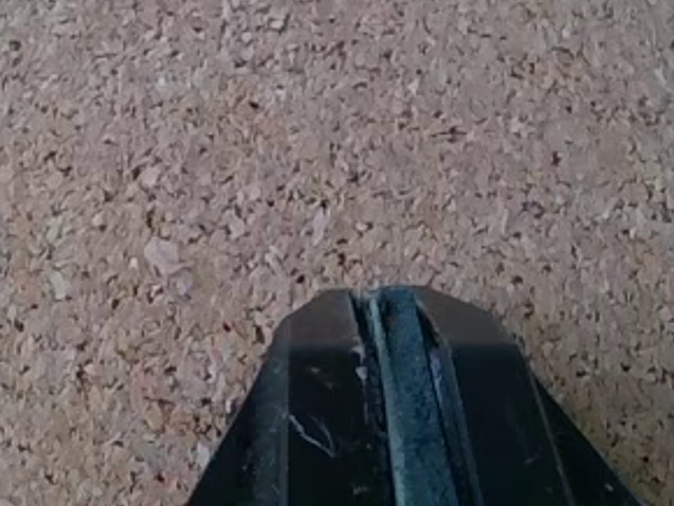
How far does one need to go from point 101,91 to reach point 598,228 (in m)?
0.065

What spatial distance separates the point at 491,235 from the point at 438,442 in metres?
0.048

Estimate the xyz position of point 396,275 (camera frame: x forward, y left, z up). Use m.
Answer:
(0.110, -0.007, -0.003)

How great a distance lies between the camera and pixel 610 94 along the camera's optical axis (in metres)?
0.122

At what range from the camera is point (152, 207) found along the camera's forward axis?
0.112 m

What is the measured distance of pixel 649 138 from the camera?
11.9 centimetres

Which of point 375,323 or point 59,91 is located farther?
point 59,91

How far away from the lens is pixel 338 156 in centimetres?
11.6

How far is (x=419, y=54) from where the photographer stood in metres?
0.122

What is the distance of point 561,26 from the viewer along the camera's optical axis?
0.125 metres

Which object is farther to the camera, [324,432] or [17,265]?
[17,265]

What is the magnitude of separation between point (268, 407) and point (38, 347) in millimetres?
39

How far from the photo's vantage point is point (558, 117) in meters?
0.120

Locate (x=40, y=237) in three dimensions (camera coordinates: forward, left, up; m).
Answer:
(0.110, 0.036, 0.002)

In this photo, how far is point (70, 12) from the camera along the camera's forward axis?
0.122m

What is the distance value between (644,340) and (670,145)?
0.027 metres

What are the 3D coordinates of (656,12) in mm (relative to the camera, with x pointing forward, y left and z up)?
(127, -44, 33)

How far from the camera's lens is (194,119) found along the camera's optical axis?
0.384 feet

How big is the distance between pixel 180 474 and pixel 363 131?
0.048 meters

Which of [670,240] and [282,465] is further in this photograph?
[670,240]
